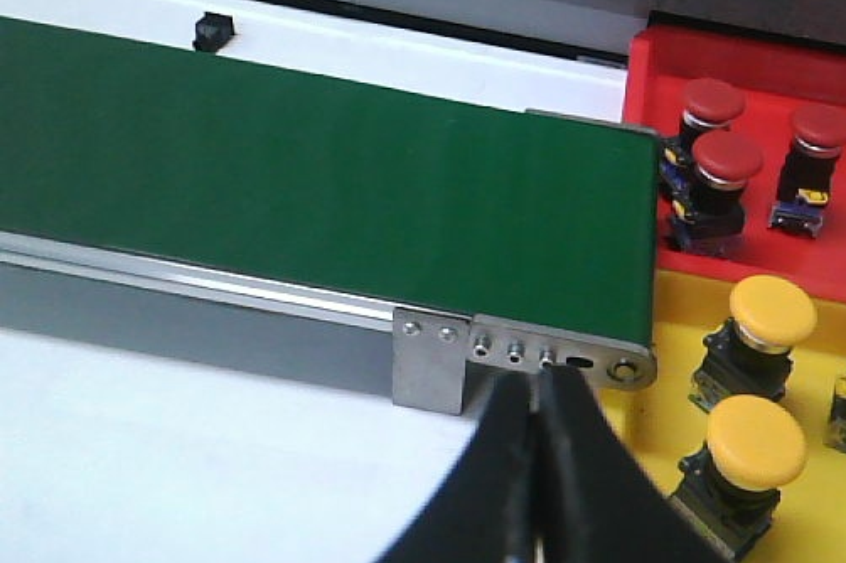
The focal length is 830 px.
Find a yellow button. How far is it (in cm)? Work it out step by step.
Location: (754, 439)
Edge pixels: (706, 442), (804, 442)
Size in the image = 804 - 706 = 98 px
Physical size ≈ 3.6 cm
Depth = focal length * physical size / size in the image = 830 * 3.6 / 98 = 30.5 cm
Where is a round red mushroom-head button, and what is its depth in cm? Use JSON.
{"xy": [829, 127], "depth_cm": 46.7}
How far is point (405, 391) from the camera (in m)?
0.386
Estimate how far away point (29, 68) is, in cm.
43.6
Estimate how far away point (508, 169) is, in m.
0.422
